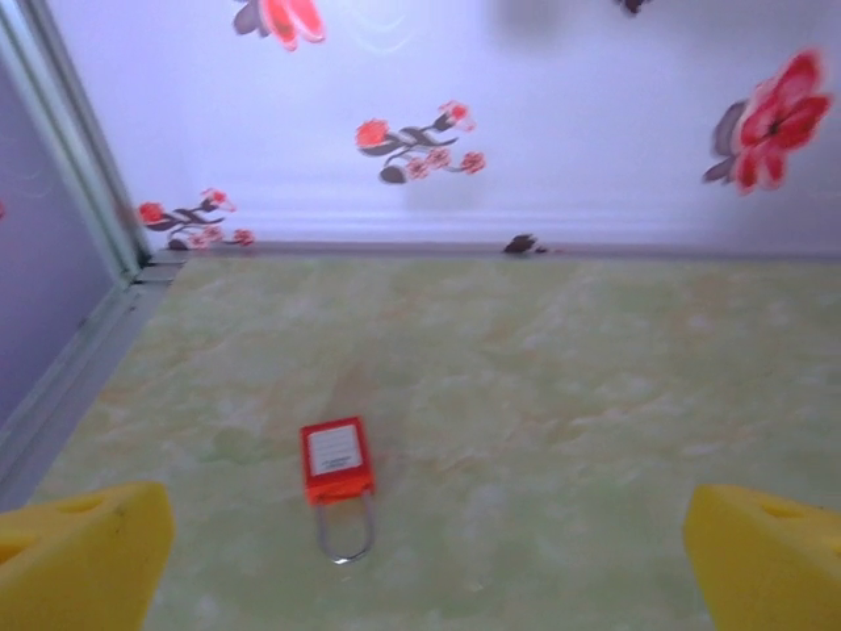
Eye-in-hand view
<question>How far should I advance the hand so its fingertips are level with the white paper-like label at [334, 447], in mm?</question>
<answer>162</answer>
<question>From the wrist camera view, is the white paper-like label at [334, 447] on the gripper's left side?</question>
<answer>yes</answer>
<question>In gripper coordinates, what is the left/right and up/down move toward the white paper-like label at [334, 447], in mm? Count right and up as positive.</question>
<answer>-56, -148</answer>
